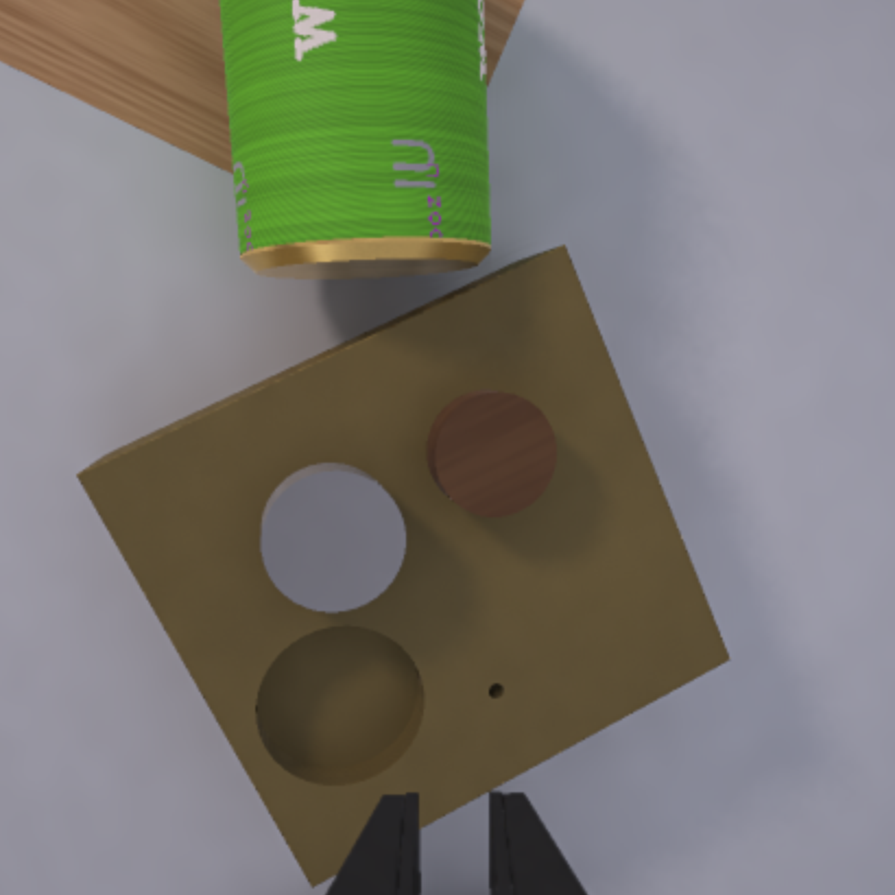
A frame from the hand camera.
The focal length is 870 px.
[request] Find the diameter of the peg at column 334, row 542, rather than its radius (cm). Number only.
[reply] 4
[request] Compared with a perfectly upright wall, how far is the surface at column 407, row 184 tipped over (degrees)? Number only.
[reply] 80
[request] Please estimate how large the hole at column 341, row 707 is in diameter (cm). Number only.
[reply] 5
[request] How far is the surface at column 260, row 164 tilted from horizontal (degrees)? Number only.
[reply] 54
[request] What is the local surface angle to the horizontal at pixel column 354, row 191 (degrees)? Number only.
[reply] 11
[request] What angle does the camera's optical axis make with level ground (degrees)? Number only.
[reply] 76
